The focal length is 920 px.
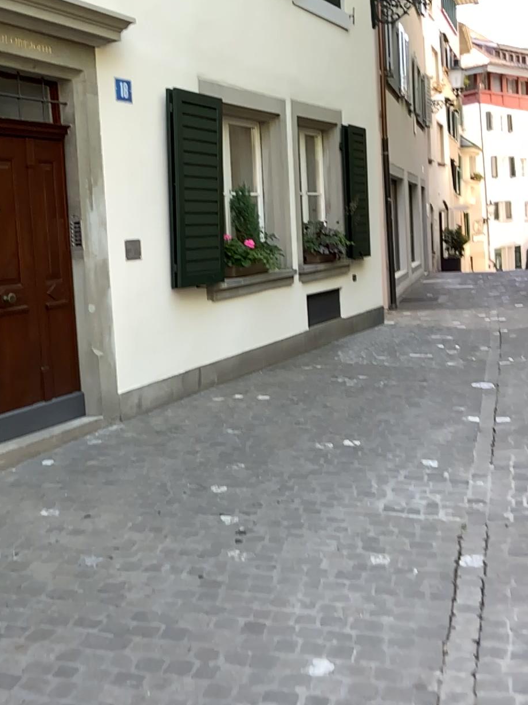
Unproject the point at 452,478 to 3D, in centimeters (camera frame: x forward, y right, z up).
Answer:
(498, 100, -67)

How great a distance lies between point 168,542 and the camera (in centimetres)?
411

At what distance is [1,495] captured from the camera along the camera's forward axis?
15.6 ft

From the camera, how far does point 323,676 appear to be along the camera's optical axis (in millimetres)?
2971

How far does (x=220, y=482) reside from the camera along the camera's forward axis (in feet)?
16.2

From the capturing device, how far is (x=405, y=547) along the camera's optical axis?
13.3 ft

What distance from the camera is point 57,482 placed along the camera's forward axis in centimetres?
495

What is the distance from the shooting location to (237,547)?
13.3 ft

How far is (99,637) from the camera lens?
322cm

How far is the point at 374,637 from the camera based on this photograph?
3231 mm
